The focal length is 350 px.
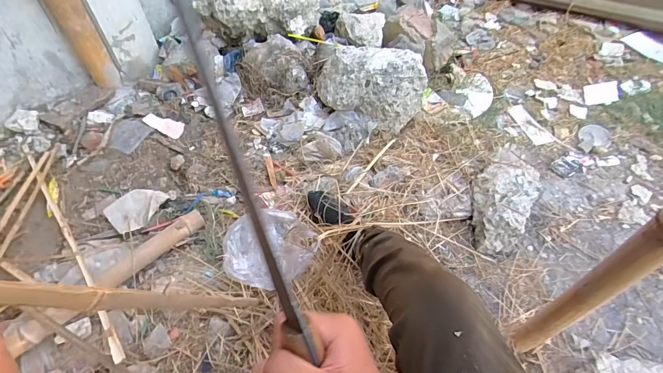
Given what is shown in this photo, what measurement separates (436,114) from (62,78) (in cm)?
129.0

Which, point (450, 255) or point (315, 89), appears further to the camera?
point (315, 89)

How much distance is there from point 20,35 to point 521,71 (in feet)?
5.507

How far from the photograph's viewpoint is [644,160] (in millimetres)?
1053

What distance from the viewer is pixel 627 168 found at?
1.054m

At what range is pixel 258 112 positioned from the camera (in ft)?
3.929

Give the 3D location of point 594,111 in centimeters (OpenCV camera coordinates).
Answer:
(85.3, -24.2, 114.2)

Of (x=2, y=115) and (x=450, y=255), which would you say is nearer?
(x=450, y=255)

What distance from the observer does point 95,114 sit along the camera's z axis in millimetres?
1174

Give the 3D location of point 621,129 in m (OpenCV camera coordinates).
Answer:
(0.911, -0.178, 1.108)

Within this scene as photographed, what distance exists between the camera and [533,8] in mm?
1511

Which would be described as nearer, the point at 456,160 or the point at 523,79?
the point at 456,160

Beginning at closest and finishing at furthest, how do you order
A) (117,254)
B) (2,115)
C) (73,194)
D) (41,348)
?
(41,348)
(117,254)
(73,194)
(2,115)

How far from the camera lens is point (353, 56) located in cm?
111.1

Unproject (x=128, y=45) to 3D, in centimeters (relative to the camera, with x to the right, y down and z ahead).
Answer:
(-71.9, -49.8, 124.6)

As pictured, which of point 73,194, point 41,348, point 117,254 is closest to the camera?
point 41,348

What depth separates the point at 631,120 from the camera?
3.664 ft

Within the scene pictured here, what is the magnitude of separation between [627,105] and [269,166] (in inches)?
45.84

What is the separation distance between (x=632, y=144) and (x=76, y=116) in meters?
1.757

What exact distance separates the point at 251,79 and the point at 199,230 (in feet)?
1.917

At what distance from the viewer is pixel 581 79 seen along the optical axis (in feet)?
4.151

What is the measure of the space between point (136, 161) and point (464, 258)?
3.239 ft

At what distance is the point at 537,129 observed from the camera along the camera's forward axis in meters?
1.162
